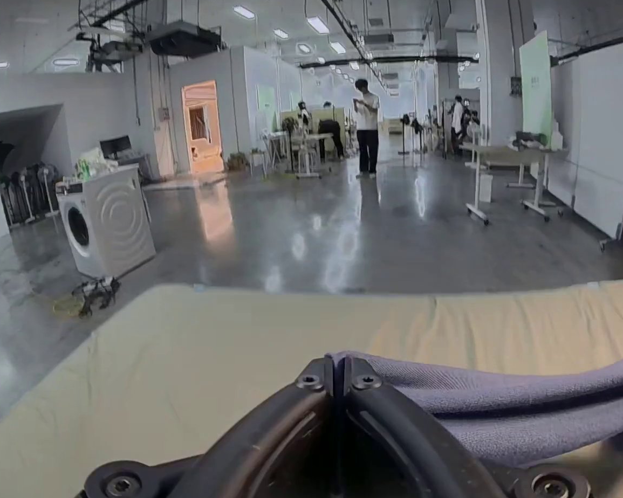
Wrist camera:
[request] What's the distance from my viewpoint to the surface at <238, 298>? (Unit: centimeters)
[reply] Approximately 99.3 cm.
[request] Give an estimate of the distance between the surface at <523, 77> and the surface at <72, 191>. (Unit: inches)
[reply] ~204.6 in
